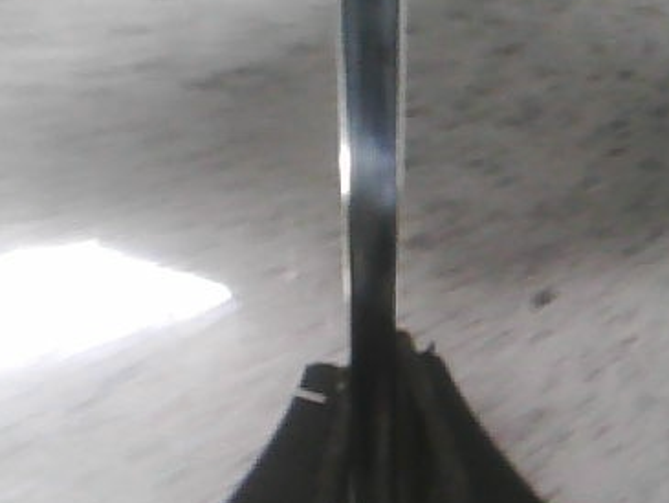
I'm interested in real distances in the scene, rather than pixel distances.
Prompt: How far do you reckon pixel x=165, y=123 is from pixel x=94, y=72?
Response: Straight line: 14 millimetres.

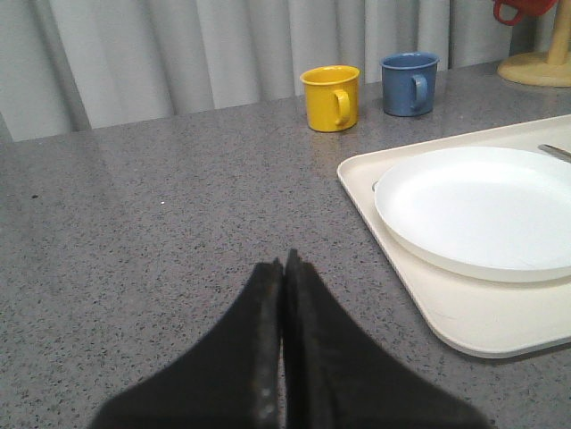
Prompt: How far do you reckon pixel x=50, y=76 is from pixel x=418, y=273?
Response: Straight line: 620 millimetres.

